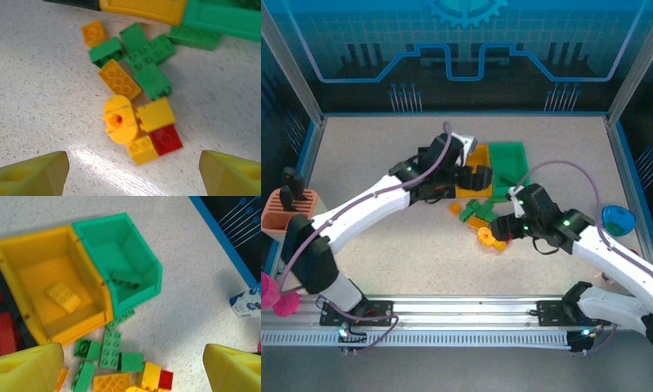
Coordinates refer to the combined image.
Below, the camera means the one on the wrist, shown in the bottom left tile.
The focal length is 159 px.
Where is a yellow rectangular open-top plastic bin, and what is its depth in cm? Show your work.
Location: (41, 247)
Edge pixels: (31, 233), (81, 336)
Apparent size = sqrt((81 - 31)^2 + (336 - 233)^2) = 114 px
Actual size ≈ 18.1 cm
Depth = focal length * actual size / apparent size = 159 * 18.1 / 114 = 25.2 cm
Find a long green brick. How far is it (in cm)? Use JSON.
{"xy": [121, 318], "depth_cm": 30.9}
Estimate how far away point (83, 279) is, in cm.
31.3
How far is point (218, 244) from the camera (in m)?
0.532
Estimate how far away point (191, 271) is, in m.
0.444
